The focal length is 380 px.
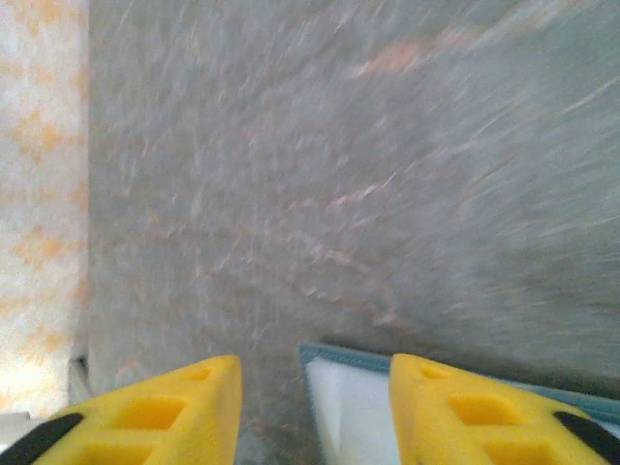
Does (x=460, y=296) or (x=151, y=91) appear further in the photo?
(x=151, y=91)

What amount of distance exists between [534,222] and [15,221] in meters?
0.556

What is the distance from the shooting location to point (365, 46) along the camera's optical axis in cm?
15.1

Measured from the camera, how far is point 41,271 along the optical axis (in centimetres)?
49.7

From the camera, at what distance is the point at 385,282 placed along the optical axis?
154 mm

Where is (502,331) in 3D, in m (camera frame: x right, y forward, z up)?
(0.062, 0.123, -0.033)

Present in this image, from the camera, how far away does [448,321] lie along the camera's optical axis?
0.445 ft

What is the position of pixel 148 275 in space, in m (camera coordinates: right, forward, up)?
(-0.141, 0.321, -0.039)

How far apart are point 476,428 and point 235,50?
21.4cm

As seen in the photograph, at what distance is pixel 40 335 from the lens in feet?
1.714

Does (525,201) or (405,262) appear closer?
(525,201)

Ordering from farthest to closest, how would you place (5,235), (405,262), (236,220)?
(5,235) → (236,220) → (405,262)

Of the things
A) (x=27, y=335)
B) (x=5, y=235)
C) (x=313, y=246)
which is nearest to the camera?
(x=313, y=246)

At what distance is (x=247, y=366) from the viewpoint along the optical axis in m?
0.227

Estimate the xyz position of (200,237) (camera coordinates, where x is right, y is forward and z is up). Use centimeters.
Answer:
(-7.7, 25.5, -0.6)

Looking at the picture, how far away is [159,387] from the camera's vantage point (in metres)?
0.073

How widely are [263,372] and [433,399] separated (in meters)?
0.166

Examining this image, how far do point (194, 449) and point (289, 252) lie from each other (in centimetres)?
13.3

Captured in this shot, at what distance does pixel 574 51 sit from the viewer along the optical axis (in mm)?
104

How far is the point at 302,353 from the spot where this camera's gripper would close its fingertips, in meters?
0.101

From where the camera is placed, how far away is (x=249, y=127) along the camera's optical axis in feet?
0.685

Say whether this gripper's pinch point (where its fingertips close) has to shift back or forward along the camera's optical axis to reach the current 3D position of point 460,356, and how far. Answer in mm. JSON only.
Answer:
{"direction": "forward", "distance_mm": 40}

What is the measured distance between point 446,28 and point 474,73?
0.020 meters

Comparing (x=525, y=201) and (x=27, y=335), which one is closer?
(x=525, y=201)

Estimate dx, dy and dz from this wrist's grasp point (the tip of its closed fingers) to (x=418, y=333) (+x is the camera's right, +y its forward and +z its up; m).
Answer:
(0.039, 0.051, -0.005)

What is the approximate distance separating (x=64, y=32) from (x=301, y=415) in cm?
49.3

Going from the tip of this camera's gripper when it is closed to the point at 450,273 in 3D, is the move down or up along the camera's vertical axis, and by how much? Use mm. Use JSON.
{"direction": "up", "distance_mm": 20}
